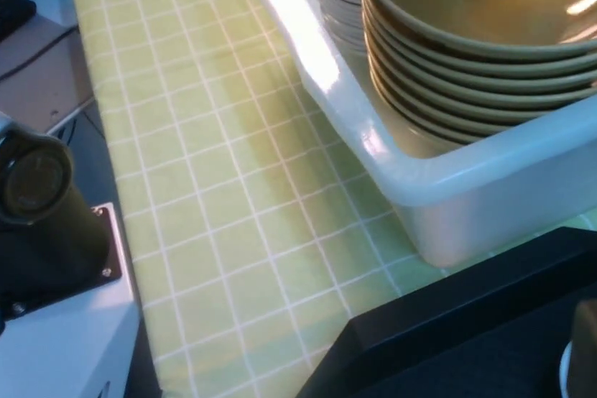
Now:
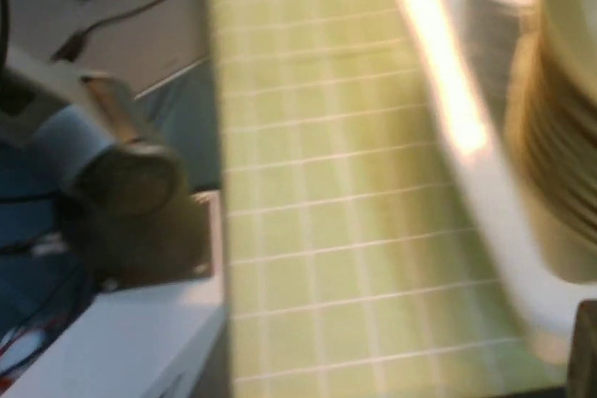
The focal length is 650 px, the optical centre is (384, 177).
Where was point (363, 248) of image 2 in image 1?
[262, 216]
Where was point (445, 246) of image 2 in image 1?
[338, 197]
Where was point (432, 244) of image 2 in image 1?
[326, 197]
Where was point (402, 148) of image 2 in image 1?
[285, 123]
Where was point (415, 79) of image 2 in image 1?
[288, 62]
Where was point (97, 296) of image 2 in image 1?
[6, 322]
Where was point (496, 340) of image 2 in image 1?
[396, 264]
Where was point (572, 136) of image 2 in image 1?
[407, 49]
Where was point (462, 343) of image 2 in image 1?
[365, 271]
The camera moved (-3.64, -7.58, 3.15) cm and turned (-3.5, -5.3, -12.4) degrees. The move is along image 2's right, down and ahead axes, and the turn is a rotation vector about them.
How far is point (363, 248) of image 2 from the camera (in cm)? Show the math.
Same point in image 1: (262, 216)
Lens distortion: small
With the camera's turn undone = (262, 216) rotated by (3.5, 5.3, 12.4) degrees = (322, 156)
Shift in y = 156 - 248 = -92 px
Pixels from centre = 156 - 177 = -21 px
Depth = (focal length × move down - pixels from centre × move ahead) / shift = (650 × (-7.58) - (-21) × 3.15) / (-92) = (-4927 - (-66.15)) / (-92) = -4860.85 / (-92) = 52.8 cm
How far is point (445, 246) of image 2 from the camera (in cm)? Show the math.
Same point in image 1: (338, 197)
Lens distortion: small
With the camera's turn undone = (338, 197) rotated by (3.5, 5.3, 12.4) degrees = (399, 154)
Shift in y = 154 - 246 = -92 px
Pixels from centre = 154 - 177 = -23 px
Depth = (focal length × move down - pixels from centre × move ahead) / shift = (650 × (-7.58) - (-23) × 3.15) / (-92) = (-4927 - (-72.45)) / (-92) = -4854.55 / (-92) = 52.8 cm
